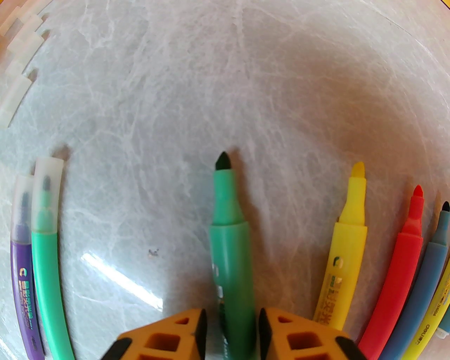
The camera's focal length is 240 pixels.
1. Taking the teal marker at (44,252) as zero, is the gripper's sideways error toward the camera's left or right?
right
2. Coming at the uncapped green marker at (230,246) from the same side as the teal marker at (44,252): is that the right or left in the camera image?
left
